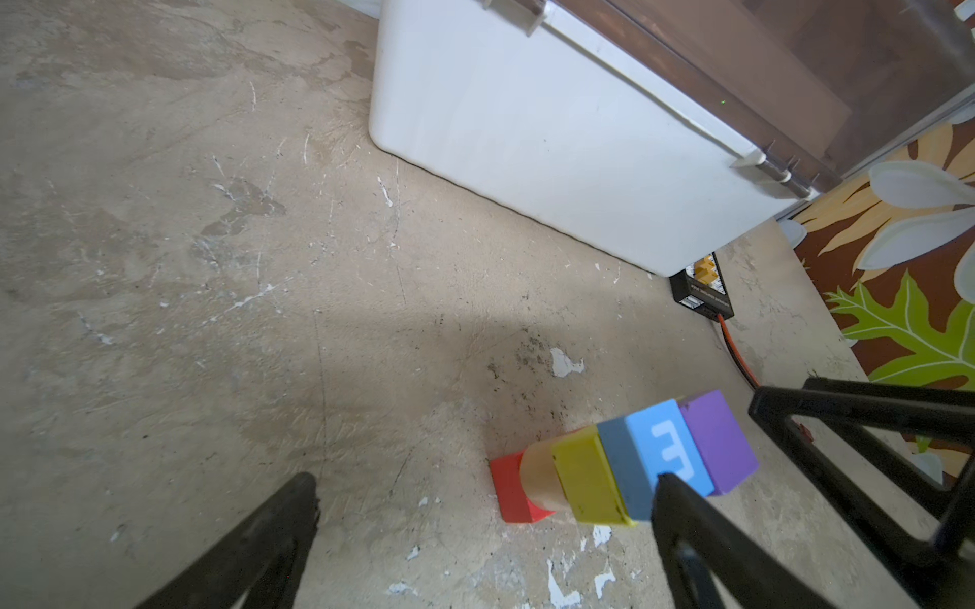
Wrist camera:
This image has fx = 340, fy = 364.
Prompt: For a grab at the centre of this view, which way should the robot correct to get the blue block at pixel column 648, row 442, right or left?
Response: right

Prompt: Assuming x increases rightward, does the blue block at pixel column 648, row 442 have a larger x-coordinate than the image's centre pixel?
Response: yes

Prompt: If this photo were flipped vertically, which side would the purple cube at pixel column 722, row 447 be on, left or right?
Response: right

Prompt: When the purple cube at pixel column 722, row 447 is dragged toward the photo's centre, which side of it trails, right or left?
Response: right

